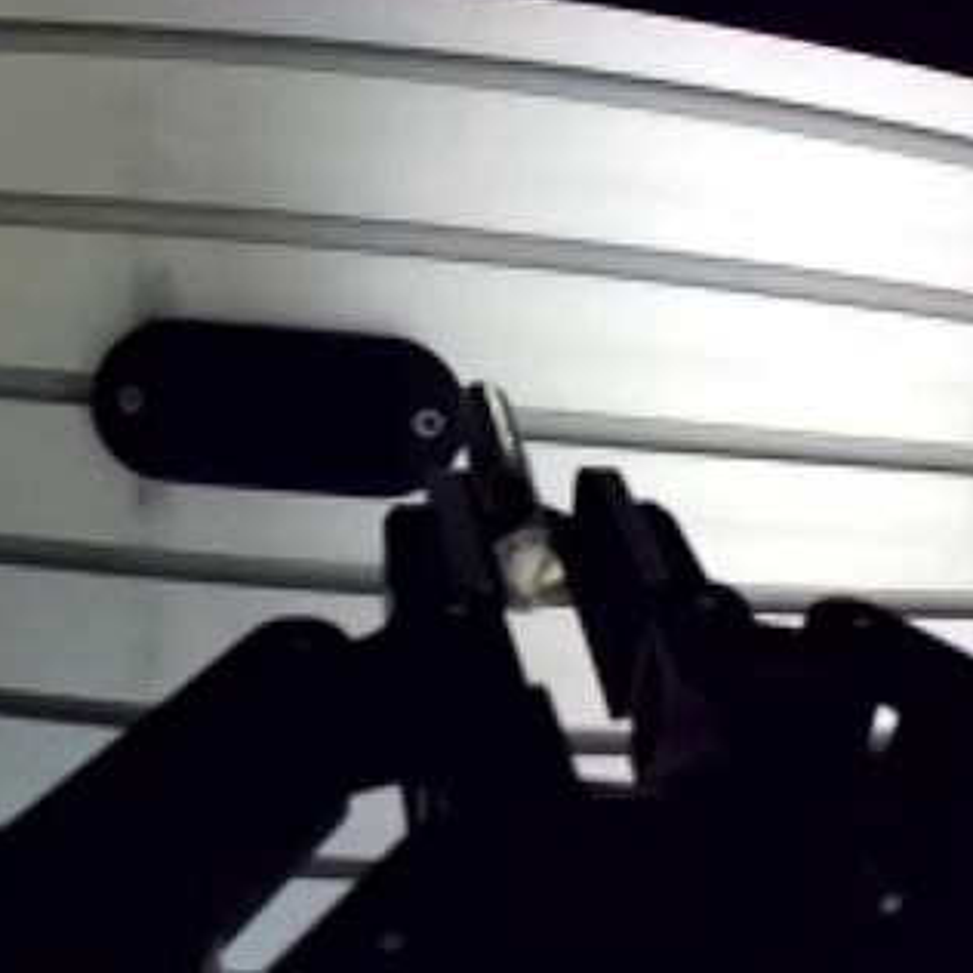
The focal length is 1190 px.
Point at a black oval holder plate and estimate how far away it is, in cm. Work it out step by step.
Pixel: (263, 407)
Endpoints: (270, 486), (282, 330)
Span in the image = √((282 - 270)² + (486 - 330)²) = 156 px
True span ≈ 4.3 cm
Distance = focal length × true span / span in the image = 1190 × 4.3 / 156 = 32.8 cm
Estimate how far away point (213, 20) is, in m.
0.316
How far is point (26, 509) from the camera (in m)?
0.338
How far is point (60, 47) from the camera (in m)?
0.321
